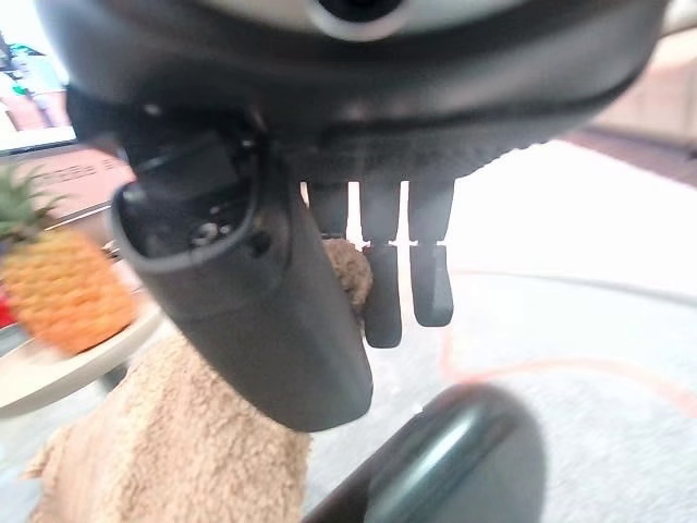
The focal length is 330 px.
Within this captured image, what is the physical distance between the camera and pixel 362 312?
103 mm

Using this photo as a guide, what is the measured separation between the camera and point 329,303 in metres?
0.066

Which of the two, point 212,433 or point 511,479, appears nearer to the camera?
point 212,433

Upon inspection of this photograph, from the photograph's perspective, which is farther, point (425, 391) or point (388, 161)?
point (425, 391)

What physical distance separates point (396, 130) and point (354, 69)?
0.040ft

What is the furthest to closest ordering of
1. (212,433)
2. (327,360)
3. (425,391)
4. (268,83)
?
(425,391), (212,433), (327,360), (268,83)

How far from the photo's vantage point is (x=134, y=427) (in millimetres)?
100

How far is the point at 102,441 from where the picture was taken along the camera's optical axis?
109 millimetres

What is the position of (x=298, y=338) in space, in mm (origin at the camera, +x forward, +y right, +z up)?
(62, -9, -13)

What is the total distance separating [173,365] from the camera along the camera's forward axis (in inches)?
4.08

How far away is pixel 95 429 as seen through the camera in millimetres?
119

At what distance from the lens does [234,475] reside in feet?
0.292

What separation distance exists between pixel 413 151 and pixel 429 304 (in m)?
0.063

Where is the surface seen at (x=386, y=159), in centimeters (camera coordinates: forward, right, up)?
(6.4, 0.8, 2.1)

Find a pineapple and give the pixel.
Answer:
(60, 283)

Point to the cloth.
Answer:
(164, 437)

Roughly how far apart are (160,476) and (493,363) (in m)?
0.164

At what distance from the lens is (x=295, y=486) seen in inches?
3.67
